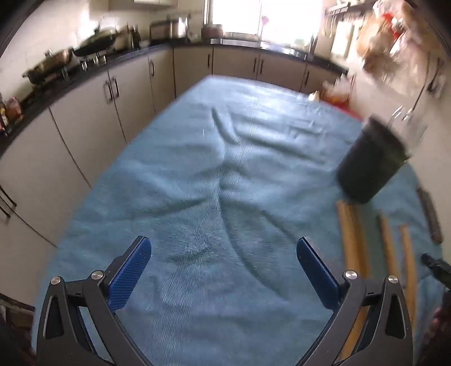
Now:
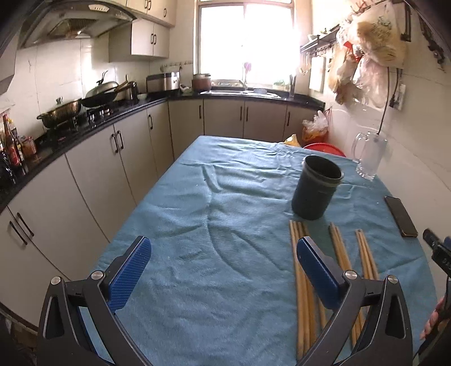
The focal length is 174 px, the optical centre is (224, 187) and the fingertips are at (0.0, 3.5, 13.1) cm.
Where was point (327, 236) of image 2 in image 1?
[375, 229]
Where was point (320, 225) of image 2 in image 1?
[369, 213]
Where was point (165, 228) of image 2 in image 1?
[148, 202]
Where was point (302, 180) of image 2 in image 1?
[357, 145]
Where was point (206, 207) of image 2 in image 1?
[217, 166]
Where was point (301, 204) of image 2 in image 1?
[351, 178]
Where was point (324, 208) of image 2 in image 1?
[378, 189]
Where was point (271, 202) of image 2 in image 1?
[311, 169]
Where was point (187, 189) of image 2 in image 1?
[187, 137]
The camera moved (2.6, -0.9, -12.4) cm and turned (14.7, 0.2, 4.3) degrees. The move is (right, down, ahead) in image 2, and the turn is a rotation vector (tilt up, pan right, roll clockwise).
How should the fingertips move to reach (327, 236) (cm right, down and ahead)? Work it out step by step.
Same point in image 1: (375, 229)
Lens distortion: too large to triangulate
Depth ≈ 27.0 cm
Right of the camera ≈ 18.9 cm
Down from the camera ≈ 9.0 cm
Offset = (right, down, depth) - fingertips = (18.9, 9.0, 27.0) - (0.0, 3.5, 13.1) = (18.9, 5.5, 13.9) cm
Would closing now pinch that exact spot? no
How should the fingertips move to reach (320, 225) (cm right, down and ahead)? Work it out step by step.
Same point in image 1: (369, 213)
Lens distortion: too large to triangulate
Depth ≈ 29.2 cm
Right of the camera ≈ 18.6 cm
Down from the camera ≈ 7.4 cm
Offset = (right, down, depth) - fingertips = (18.6, 7.4, 29.2) - (0.0, 3.5, 13.1) = (18.6, 3.9, 16.1) cm
Would closing now pinch that exact spot? no
